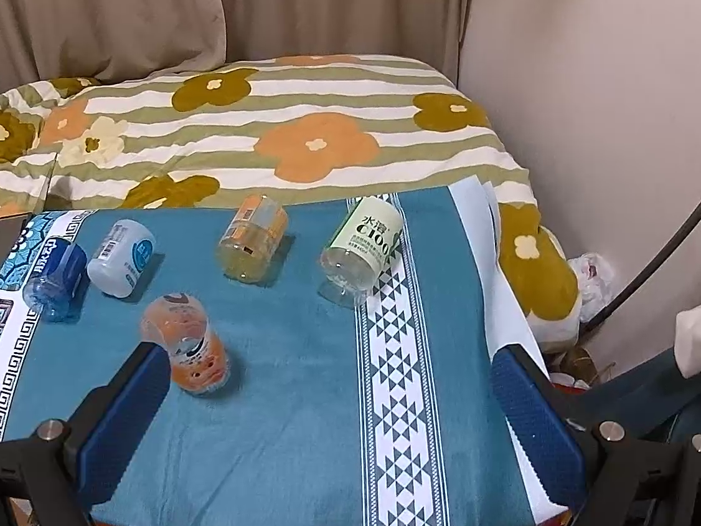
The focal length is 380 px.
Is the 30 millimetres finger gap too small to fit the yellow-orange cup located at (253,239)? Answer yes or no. yes
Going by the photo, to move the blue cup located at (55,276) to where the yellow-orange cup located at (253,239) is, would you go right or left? right
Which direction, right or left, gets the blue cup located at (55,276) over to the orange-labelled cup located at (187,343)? right
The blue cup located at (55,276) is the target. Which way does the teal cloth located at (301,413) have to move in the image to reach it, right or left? left
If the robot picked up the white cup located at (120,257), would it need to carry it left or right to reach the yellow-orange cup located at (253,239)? right
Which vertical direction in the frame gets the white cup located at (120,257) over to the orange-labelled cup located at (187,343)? down
